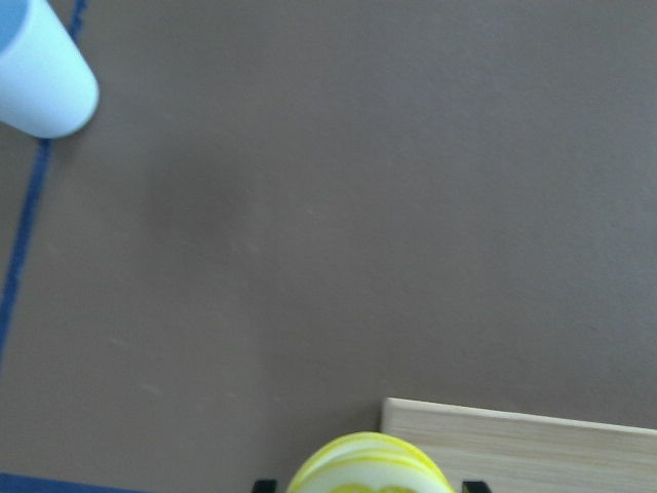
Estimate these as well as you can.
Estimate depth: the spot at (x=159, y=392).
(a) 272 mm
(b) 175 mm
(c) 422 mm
a
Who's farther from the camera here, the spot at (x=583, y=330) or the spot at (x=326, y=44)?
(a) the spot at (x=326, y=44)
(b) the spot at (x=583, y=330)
a
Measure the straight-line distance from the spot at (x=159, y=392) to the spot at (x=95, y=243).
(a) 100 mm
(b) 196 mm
a
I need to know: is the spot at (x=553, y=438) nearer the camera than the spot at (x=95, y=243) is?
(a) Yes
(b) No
a
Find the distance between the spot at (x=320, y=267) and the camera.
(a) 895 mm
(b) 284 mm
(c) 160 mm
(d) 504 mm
b
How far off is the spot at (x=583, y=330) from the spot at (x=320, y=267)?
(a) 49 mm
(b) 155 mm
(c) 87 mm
b
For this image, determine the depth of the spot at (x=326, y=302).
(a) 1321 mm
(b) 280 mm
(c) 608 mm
b
